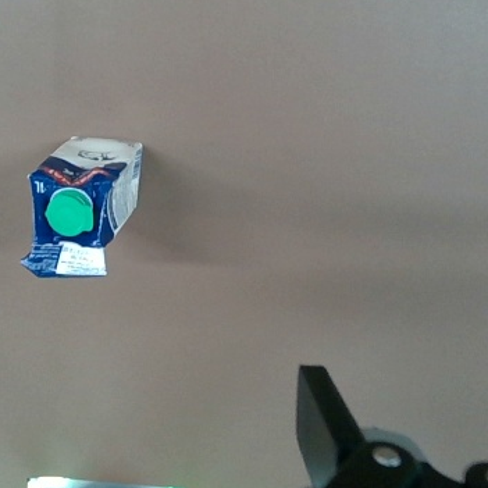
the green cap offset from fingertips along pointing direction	214 mm.
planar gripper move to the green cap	Left 63 mm, then up 17 mm.
